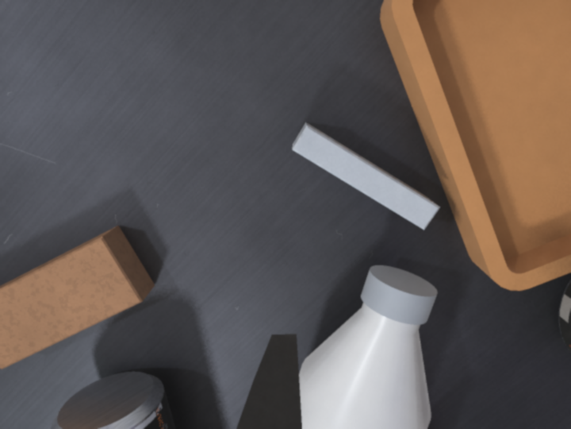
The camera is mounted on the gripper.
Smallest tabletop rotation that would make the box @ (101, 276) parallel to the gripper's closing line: 26°
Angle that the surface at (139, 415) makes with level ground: 67°
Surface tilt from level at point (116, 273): 0°
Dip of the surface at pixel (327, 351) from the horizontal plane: 83°
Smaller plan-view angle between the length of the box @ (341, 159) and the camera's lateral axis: 31°
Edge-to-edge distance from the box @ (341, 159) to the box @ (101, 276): 96 millimetres
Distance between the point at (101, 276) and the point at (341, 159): 122 millimetres
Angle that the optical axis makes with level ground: 76°
